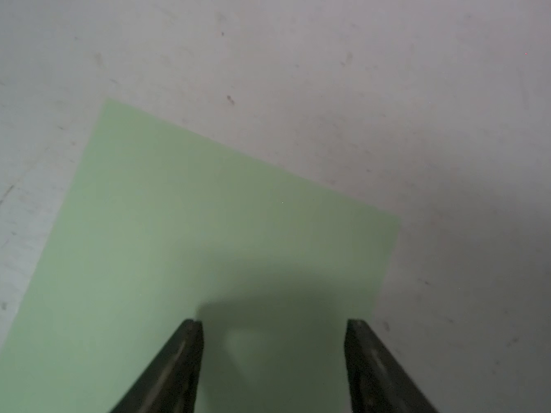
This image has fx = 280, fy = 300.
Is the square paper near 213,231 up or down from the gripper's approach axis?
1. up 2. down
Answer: 1. up
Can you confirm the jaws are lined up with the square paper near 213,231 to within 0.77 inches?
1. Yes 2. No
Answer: 2. No
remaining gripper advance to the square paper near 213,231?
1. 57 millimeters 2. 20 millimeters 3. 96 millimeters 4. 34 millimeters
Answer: 2. 20 millimeters
